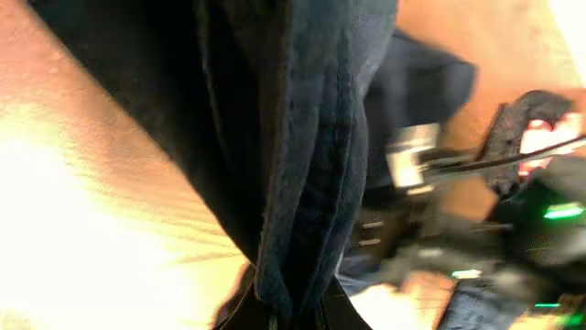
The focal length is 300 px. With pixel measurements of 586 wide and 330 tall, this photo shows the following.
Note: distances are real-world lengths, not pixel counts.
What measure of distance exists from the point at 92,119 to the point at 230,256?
161mm

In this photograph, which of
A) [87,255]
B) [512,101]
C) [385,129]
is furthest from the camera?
[512,101]

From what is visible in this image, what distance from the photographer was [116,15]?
18.7 centimetres

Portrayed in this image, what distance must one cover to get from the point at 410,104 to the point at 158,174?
318 millimetres

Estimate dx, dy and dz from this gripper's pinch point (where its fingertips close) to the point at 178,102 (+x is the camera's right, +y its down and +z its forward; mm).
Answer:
(-83, -79, 119)

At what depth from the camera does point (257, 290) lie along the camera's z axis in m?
0.070

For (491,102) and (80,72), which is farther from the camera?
(491,102)

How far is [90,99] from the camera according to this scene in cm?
19.1

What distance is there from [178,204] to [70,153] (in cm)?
8.1

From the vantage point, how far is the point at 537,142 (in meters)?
0.644

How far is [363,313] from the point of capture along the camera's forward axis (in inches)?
17.00

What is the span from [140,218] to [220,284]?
0.102 metres

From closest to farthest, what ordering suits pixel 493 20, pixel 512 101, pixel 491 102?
1. pixel 493 20
2. pixel 491 102
3. pixel 512 101

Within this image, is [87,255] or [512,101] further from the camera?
[512,101]

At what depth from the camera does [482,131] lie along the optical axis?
1.729 ft

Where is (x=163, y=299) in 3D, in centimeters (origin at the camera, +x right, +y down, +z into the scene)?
(-11.1, 11.3, 25.0)

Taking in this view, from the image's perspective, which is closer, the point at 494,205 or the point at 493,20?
the point at 493,20

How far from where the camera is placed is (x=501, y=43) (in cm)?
49.9

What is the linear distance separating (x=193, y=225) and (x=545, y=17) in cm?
74.7

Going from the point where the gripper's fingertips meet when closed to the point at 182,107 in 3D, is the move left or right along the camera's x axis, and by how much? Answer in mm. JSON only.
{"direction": "left", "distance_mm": 80}

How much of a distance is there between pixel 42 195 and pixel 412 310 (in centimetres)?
54.9

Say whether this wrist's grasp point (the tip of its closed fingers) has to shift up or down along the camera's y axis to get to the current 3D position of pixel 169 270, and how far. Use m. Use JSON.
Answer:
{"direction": "down", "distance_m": 0.054}

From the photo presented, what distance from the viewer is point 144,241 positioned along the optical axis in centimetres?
23.1

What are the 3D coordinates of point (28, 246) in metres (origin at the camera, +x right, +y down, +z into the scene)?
(-0.171, 0.052, 0.189)

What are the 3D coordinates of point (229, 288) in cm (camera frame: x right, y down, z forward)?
(-6.3, 11.8, 28.7)

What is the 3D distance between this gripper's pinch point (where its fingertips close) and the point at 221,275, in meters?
0.207

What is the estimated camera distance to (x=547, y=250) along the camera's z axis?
200mm
